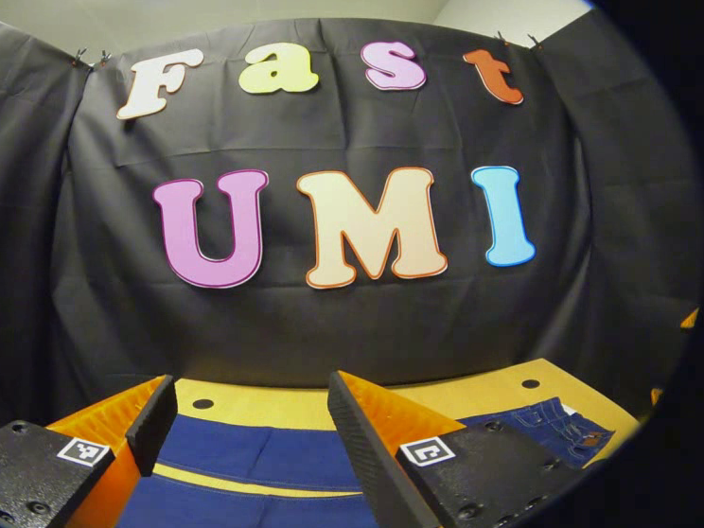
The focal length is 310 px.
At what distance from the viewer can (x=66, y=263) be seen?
2.057ft

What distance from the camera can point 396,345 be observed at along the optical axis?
2.442ft

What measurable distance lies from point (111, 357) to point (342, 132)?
3.383 feet

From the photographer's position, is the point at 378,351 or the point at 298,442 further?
the point at 378,351

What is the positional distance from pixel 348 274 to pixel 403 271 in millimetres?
134

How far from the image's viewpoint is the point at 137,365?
0.726m

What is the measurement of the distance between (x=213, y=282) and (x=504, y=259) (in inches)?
30.20

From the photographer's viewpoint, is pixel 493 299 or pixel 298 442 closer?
pixel 298 442

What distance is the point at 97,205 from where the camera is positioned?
0.624 metres

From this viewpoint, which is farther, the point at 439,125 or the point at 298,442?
the point at 439,125

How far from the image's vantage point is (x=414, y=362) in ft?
2.473

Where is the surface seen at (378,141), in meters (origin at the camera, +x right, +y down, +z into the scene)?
(0.081, -0.321, 0.666)

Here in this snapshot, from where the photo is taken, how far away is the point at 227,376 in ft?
2.445

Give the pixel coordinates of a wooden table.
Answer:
(502, 386)

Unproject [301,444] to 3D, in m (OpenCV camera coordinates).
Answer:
(-0.062, 0.382, 0.470)

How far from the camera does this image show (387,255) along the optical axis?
71.0 cm

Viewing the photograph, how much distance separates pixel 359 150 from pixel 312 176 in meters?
0.132

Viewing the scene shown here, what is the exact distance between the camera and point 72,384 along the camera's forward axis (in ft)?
2.062
